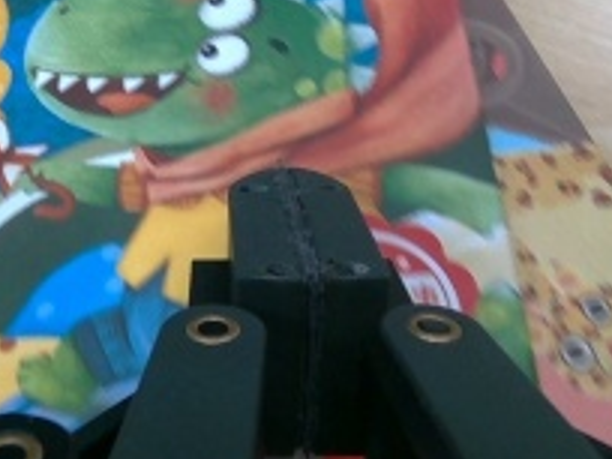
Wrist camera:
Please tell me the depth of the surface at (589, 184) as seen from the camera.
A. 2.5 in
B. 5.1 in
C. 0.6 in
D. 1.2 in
B. 5.1 in
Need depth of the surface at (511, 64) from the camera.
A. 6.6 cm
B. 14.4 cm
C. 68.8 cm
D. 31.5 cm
B. 14.4 cm
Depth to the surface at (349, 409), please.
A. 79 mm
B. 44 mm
A. 79 mm
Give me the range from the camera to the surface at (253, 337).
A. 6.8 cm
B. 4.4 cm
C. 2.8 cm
A. 6.8 cm
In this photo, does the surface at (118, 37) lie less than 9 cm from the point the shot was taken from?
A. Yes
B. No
B. No
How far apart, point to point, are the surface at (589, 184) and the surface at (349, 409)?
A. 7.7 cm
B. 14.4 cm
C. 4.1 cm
A. 7.7 cm
